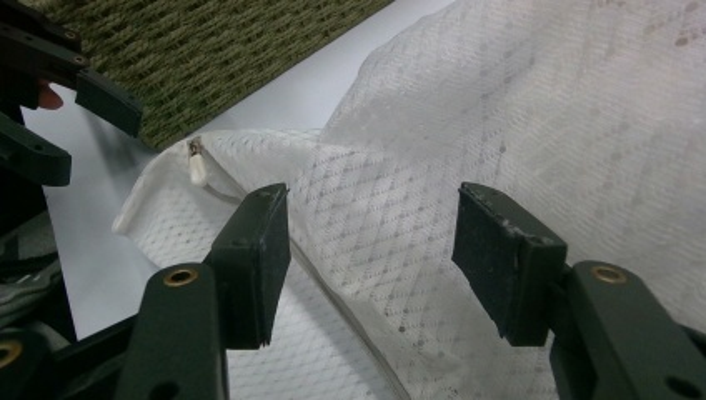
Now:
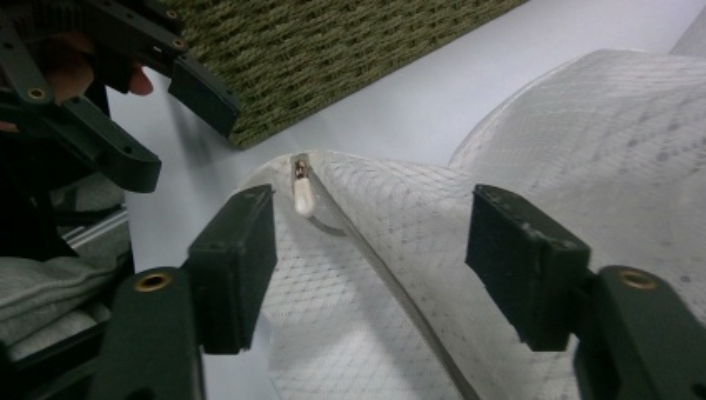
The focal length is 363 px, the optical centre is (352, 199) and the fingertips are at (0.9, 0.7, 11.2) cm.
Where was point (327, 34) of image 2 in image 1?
[221, 36]
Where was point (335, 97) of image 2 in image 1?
[242, 93]
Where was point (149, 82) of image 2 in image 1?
[58, 97]
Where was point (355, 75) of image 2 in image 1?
[257, 72]
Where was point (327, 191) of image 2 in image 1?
[216, 161]
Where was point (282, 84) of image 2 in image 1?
[187, 85]
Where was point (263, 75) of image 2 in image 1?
[167, 79]
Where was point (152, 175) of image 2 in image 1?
[64, 169]
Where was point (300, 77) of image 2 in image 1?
[203, 78]
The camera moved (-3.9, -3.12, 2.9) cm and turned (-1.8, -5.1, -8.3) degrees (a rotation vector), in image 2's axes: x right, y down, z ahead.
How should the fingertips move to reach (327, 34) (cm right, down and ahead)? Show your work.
In image 1: (221, 36)
Lens distortion: small
With the camera's turn undone = (221, 36) rotated by (1.8, 5.1, 8.3) degrees = (280, 12)
Shift in x = 280 - 327 = -47 px
Pixels from centre = 280 - 352 = -72 px
Depth = (focal length · move right - pixels from centre · move ahead) / shift = (363 · (-3.9) - (-72) · 2.9) / (-47) = (-1415.7 - (-208.8)) / (-47) = -1206.9 / (-47) = 25.7 cm
Right of the camera = (x - centre x) · depth / focal length = (327 - 352) · 25.7 / 363 = -1.8 cm
Down from the camera = (y - centre y) · depth / focal length = (34 - 199) · 25.7 / 363 = -11.7 cm
Offset = (right, down, depth) - fingertips = (-1.8, -11.7, 25.7) - (0.9, 0.7, 11.2) = (-2.7, -12.4, 14.5) cm
Between the fingers? no
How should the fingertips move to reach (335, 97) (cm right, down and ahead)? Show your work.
In image 1: (242, 93)
Lens distortion: small
With the camera's turn undone = (242, 93) rotated by (1.8, 5.1, 8.3) degrees = (292, 71)
Shift in x = 292 - 335 = -43 px
Pixels from centre = 292 - 352 = -60 px
Depth = (focal length · move right - pixels from centre · move ahead) / shift = (363 · (-3.9) - (-60) · 2.9) / (-43) = (-1415.7 - (-174)) / (-43) = -1241.7 / (-43) = 28.9 cm
Right of the camera = (x - centre x) · depth / focal length = (335 - 352) · 28.9 / 363 = -1.4 cm
Down from the camera = (y - centre y) · depth / focal length = (97 - 199) · 28.9 / 363 = -8.1 cm
Offset = (right, down, depth) - fingertips = (-1.4, -8.1, 28.9) - (0.9, 0.7, 11.2) = (-2.3, -8.8, 17.7) cm
Between the fingers? no
